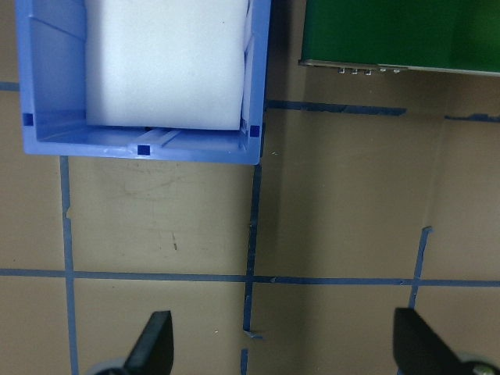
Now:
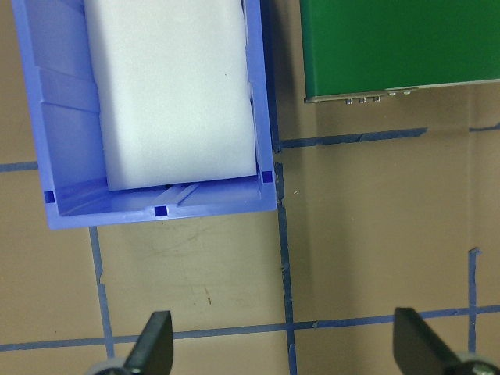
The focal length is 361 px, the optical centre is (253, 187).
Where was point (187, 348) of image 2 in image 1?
[147, 289]
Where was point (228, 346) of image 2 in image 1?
[188, 291]
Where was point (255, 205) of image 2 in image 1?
[239, 157]
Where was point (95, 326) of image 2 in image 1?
[57, 259]
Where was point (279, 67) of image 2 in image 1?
[277, 24]
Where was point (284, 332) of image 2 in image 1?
[243, 283]
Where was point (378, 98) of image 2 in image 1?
[369, 72]
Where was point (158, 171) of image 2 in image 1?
[140, 111]
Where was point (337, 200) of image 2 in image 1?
[312, 166]
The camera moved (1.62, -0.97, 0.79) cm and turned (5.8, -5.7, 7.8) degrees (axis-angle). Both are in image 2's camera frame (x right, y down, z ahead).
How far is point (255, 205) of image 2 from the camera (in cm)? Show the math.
In image 1: (239, 157)
Lens distortion: small
With the camera's turn undone = (239, 157) rotated by (-5.8, 5.7, -7.8) degrees = (273, 193)
Parallax in x = 273 − 255 = 18 px
Pixels from centre = 273 − 253 = 20 px
Depth = (focal length × move right − pixels from centre × move ahead) / parallax = (361 × 1.62 − 20 × 0.79) / 18 = (584.82 − 15.8) / 18 = 569.02 / 18 = 31.6 cm
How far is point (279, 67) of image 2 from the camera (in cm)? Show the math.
In image 1: (277, 24)
Lens distortion: small
With the camera's turn undone = (277, 24) rotated by (-5.8, 5.7, -7.8) degrees = (292, 61)
Parallax in x = 292 − 279 = 13 px
Pixels from centre = 292 − 253 = 39 px
Depth = (focal length × move right − pixels from centre × move ahead) / parallax = (361 × 1.62 − 39 × 0.79) / 13 = (584.82 − 30.81) / 13 = 554.01 / 13 = 42.6 cm
